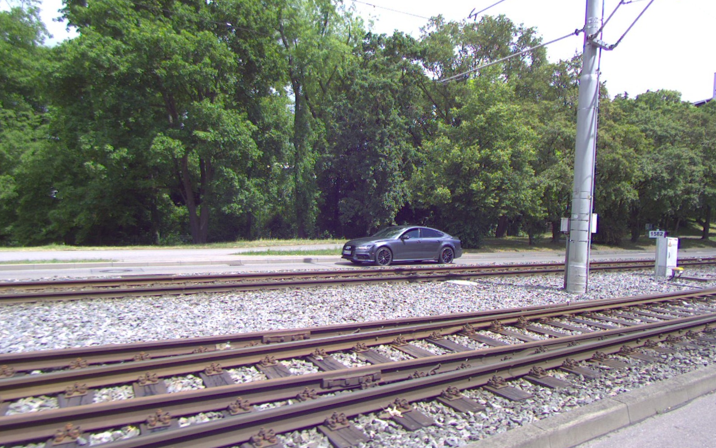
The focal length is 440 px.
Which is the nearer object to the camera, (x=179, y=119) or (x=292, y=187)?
(x=179, y=119)

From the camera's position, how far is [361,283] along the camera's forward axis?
9862 mm

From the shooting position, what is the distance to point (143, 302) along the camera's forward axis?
277 inches

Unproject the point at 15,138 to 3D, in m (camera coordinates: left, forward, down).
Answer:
(22.56, 27.82, -5.40)

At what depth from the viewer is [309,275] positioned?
11216mm

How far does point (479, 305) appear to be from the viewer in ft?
26.5

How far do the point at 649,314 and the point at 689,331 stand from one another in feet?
4.35

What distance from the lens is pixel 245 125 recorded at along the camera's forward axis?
20756mm

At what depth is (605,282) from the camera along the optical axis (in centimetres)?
1124

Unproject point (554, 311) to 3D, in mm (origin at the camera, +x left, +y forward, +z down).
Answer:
(-3271, 7515, 1397)

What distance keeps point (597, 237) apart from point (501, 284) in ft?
86.7

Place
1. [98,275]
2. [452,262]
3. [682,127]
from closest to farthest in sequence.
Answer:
1. [98,275]
2. [452,262]
3. [682,127]

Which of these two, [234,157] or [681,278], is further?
[234,157]

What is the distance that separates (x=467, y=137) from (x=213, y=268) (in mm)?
17282

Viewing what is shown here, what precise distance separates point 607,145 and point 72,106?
29391mm

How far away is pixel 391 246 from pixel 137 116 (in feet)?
40.7

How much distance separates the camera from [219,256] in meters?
14.9

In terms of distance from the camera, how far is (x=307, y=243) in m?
22.6

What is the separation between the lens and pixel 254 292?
8.41 m

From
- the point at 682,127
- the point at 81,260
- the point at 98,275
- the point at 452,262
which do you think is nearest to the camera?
the point at 98,275

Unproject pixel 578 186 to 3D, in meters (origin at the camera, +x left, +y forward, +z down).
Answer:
(-4.93, 10.16, -0.81)

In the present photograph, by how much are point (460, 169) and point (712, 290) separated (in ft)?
43.5

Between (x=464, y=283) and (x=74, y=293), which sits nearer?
(x=74, y=293)
